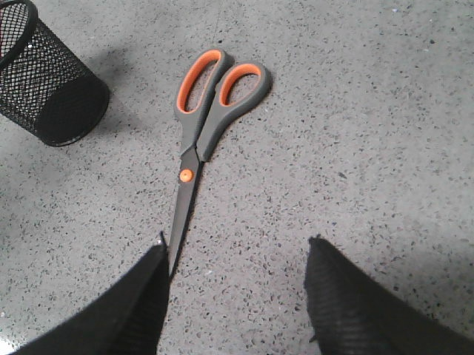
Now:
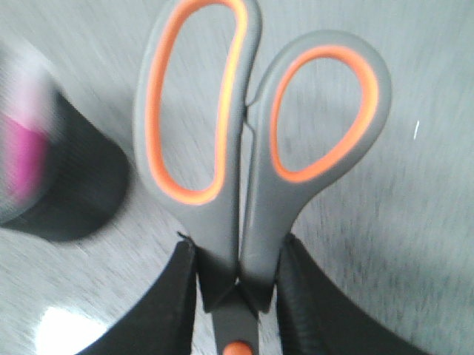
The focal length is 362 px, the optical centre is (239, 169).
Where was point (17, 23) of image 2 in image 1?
hidden
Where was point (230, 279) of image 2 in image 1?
moved
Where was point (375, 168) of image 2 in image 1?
[289, 28]
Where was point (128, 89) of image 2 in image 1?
[109, 44]
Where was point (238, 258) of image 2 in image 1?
moved
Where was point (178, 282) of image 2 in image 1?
on the gripper
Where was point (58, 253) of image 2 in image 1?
[64, 151]
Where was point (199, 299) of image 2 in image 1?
on the gripper
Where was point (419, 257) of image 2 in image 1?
[329, 73]
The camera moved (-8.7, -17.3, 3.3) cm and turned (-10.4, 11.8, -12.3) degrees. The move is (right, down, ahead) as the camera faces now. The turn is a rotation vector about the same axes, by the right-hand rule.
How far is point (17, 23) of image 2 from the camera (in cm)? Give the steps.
Same point in image 1: hidden, so can't triangulate
Depth ≈ 32.2 cm
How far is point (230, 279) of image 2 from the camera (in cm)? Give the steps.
Same point in image 1: it moved, so can't triangulate
Depth ≈ 11.0 cm
